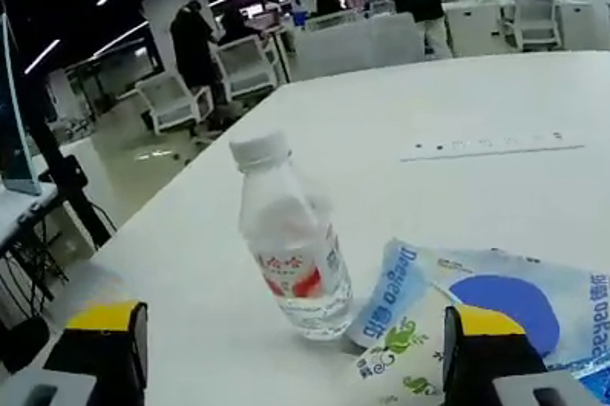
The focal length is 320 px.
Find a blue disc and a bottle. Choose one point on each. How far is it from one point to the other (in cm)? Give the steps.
Blue disc: pixel (514, 296), depth ~ 19.3 cm
Bottle: pixel (285, 216), depth ~ 18.6 cm
Offset in the image plane ~ 19.0 cm
Depth offset = 19.3 - 18.6 = 0.7 cm
Total distance = sqrt(offset in the image plane**2 + depth offset**2) = sqrt(19.0**2 + 0.7**2) = 19.0 cm
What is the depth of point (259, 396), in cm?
20.3
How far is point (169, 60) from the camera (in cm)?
506.4
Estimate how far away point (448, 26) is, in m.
2.49
